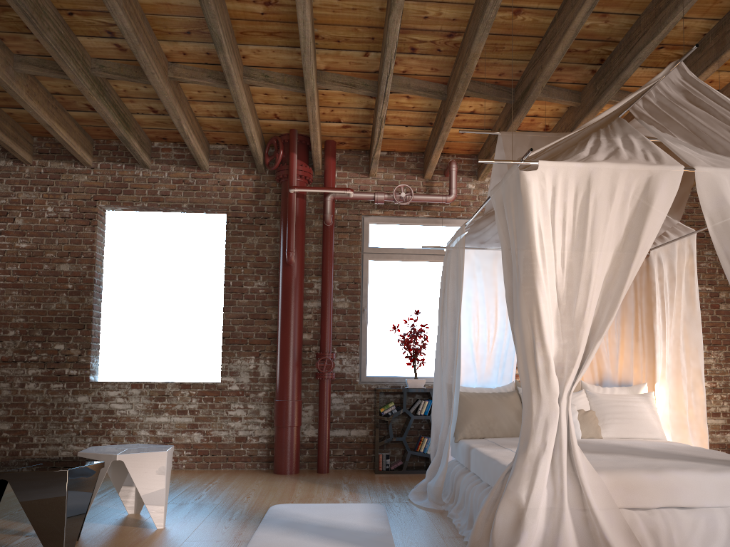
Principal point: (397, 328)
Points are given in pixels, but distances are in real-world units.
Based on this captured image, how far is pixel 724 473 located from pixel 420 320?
3804 mm

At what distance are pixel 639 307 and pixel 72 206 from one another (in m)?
5.64

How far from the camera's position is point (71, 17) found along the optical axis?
4.43 meters

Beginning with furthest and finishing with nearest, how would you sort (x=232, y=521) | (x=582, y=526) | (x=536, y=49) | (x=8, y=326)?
(x=8, y=326)
(x=536, y=49)
(x=232, y=521)
(x=582, y=526)

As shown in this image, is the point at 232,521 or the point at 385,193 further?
the point at 385,193

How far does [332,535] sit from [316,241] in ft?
11.7

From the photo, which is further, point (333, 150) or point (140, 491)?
point (333, 150)

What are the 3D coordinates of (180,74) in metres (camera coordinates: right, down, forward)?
(-1.74, -2.03, 5.03)

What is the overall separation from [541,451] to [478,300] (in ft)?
8.15

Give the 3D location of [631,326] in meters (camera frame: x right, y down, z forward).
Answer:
(2.07, -0.01, 5.55)

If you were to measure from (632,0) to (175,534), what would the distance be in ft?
14.9

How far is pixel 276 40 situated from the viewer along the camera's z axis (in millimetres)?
4695

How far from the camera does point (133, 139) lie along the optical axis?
19.6ft

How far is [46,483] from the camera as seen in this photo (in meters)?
3.21

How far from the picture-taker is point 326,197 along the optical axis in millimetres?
6269

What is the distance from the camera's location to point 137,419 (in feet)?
20.8

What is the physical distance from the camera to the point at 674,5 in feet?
12.9

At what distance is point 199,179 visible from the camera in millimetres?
6563

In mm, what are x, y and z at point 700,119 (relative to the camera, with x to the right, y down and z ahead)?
(1752, -1206, 3634)

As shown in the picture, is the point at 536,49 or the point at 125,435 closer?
the point at 536,49

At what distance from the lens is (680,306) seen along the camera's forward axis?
5.01m

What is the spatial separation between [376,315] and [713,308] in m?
3.73

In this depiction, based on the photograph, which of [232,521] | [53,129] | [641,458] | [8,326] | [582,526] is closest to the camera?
[582,526]
